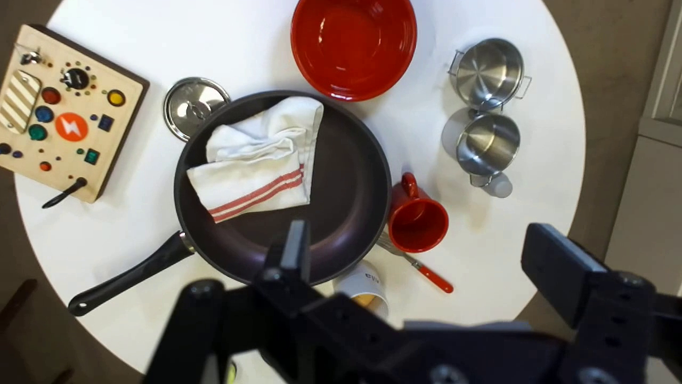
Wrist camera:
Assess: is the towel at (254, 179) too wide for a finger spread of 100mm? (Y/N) Y
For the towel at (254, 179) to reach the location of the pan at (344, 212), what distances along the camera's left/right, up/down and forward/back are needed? 129mm to the right, 51mm down, 70mm forward
